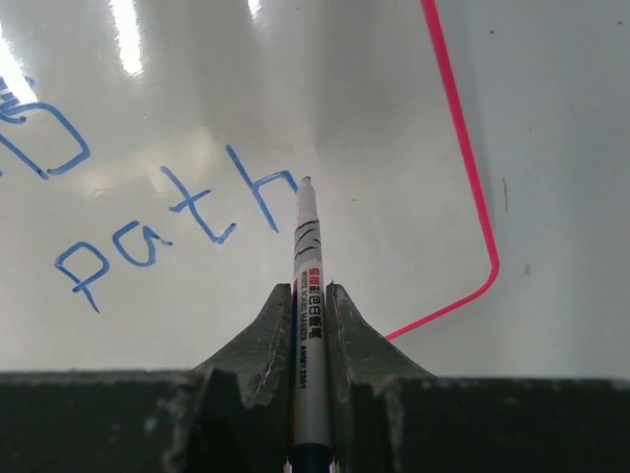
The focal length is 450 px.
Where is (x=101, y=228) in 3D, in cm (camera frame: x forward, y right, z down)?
(21.9, -10.5, -0.4)

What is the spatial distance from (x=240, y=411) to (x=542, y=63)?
38.4 cm

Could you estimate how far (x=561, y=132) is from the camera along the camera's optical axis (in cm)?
33.7

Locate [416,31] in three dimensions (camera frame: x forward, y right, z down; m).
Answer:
(0.196, 0.044, -0.089)

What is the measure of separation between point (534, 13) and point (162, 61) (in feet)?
1.018

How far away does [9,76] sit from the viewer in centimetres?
17.3

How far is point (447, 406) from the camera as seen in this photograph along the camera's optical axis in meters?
0.032

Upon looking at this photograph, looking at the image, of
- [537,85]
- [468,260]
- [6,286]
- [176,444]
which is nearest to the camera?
[176,444]

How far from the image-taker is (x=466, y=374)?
1.071 ft

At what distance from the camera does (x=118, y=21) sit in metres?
0.171

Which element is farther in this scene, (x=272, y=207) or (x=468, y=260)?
(x=468, y=260)

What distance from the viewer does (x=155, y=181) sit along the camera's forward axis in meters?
0.211

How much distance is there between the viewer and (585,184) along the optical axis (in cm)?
33.0

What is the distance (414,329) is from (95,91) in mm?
259

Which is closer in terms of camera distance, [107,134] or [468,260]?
[107,134]

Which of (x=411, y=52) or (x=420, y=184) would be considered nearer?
(x=411, y=52)

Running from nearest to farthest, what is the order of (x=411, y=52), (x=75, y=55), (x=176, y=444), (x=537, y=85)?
(x=176, y=444) → (x=75, y=55) → (x=411, y=52) → (x=537, y=85)

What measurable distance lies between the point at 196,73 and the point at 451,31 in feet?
0.842

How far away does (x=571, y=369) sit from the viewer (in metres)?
0.316

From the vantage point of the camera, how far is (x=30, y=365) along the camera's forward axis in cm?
25.9

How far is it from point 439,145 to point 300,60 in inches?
3.37

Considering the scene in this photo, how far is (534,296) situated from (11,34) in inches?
13.31

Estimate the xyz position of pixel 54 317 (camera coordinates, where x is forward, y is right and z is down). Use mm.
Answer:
(244, -143, 45)
